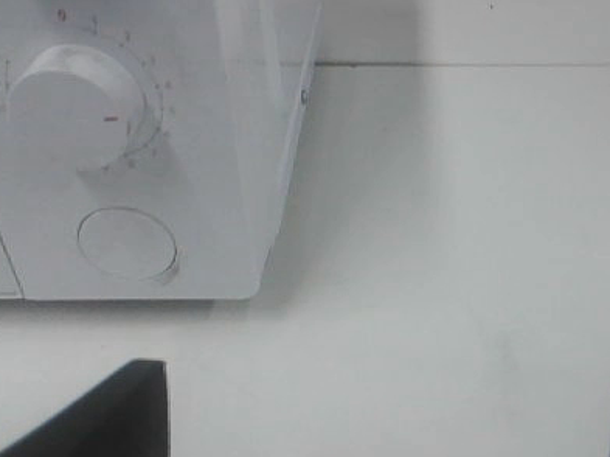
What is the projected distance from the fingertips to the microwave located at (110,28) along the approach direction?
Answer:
144 mm.
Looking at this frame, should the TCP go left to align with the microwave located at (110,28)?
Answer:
Yes.
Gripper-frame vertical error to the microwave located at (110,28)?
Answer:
Up: 41 mm.
